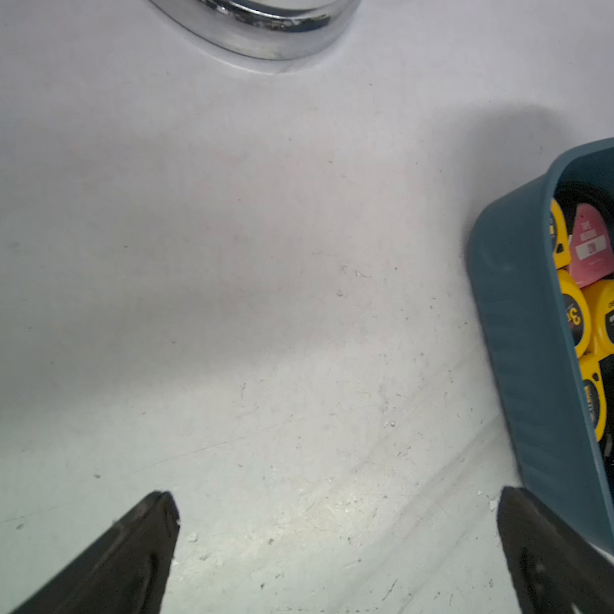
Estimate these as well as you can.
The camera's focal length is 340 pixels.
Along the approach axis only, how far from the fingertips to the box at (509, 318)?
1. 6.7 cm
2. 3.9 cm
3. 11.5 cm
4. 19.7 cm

3

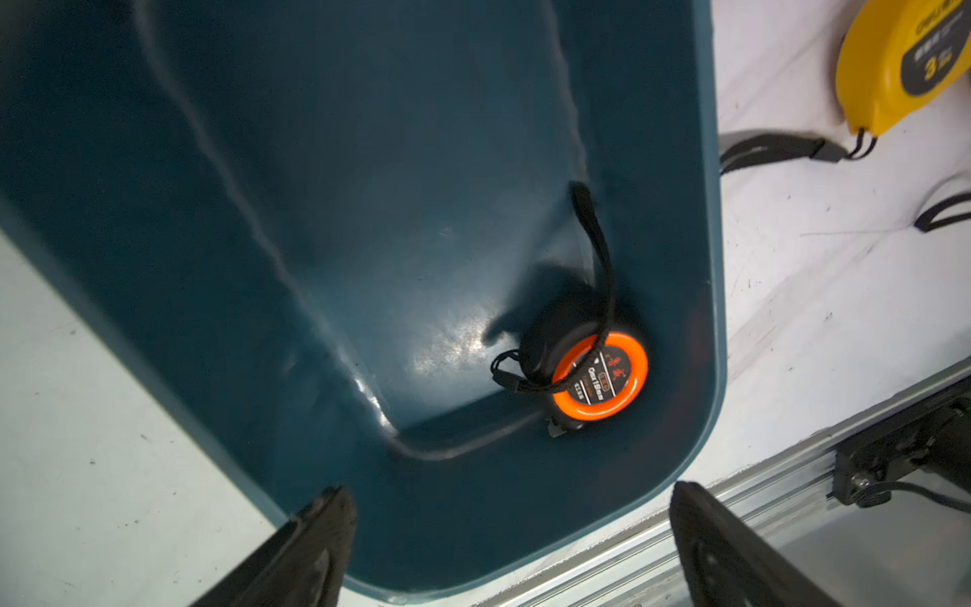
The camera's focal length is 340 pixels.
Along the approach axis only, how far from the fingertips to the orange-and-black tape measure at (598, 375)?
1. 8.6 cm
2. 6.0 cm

2

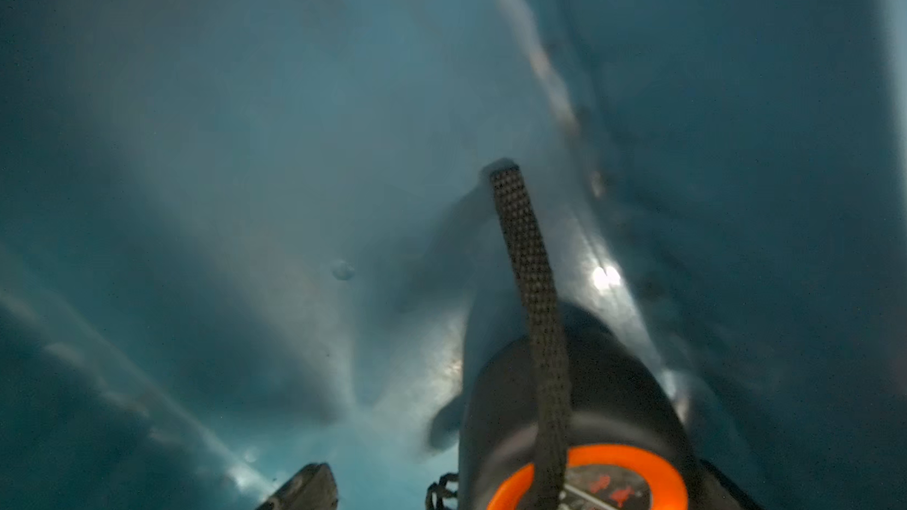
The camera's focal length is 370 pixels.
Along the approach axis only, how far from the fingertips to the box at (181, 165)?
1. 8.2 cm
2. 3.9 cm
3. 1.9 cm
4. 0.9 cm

3

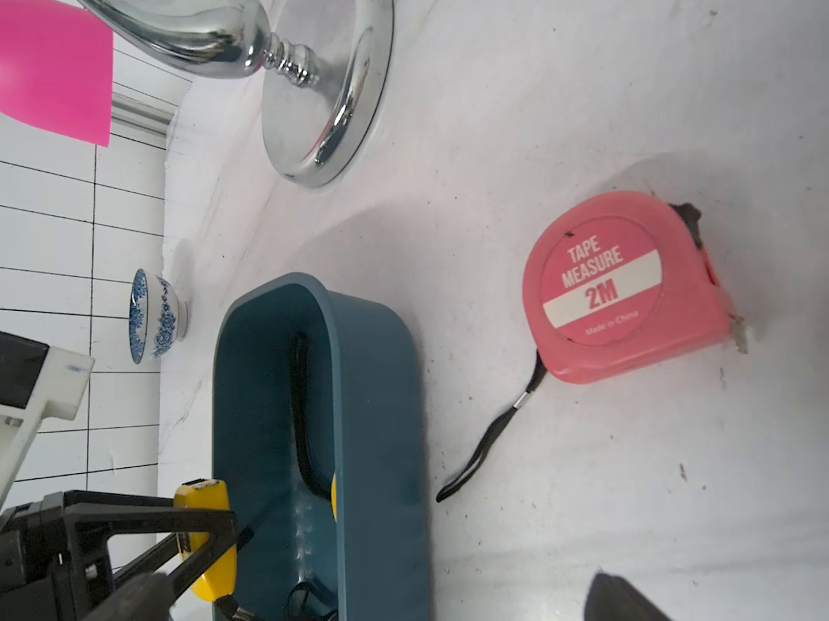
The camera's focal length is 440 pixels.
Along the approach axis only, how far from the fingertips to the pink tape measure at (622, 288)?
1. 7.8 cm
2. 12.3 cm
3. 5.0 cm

1

